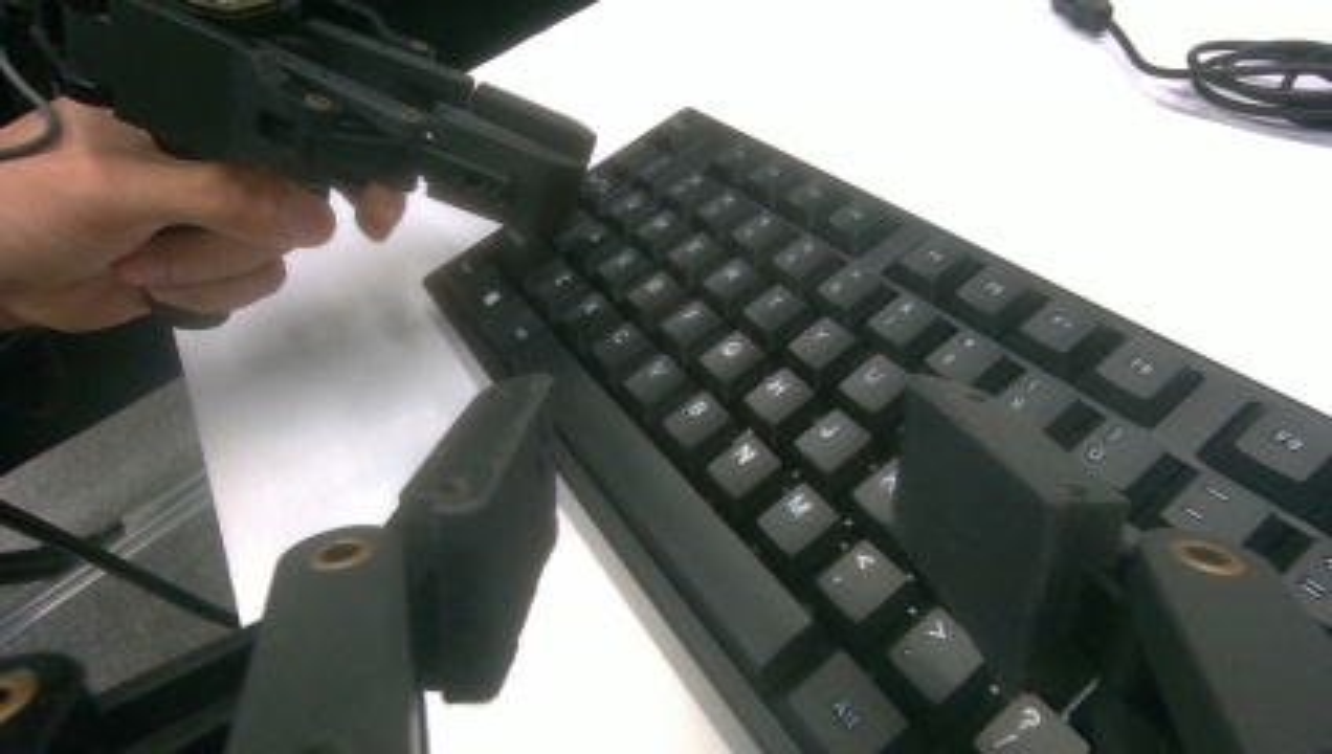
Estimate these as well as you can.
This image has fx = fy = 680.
Q1. Give your best guess for how wide the space bar near (755, 620) is. I need it in mm. A rough figure will do.
A1. Approximately 17 mm.

Q2. Can you tell how far the keyboard near (736, 306) is from the camera (mm)? A rough figure will do.
A2. Approximately 194 mm.

